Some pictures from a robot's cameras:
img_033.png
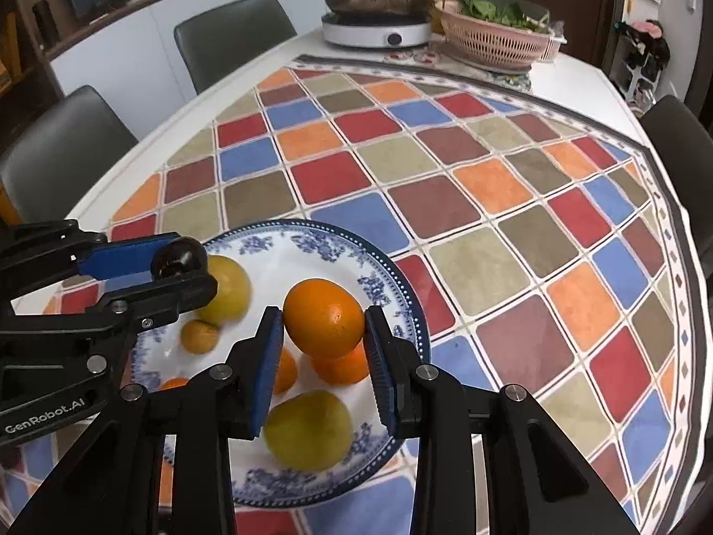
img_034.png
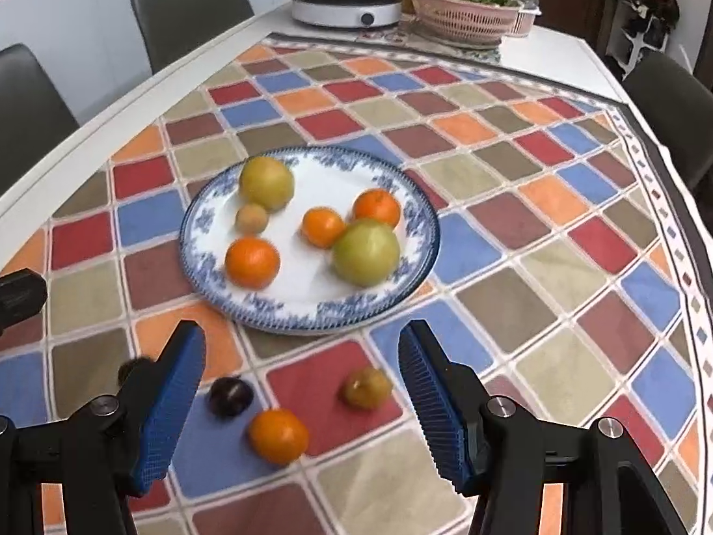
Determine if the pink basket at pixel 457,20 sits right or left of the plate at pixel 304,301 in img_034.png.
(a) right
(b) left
(a)
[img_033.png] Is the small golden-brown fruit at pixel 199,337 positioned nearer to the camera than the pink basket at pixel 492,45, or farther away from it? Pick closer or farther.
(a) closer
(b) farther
(a)
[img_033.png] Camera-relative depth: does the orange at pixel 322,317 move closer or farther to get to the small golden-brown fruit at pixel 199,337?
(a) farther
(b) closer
(a)
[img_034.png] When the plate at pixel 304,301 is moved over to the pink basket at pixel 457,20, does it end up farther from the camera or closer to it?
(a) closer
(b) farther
(b)
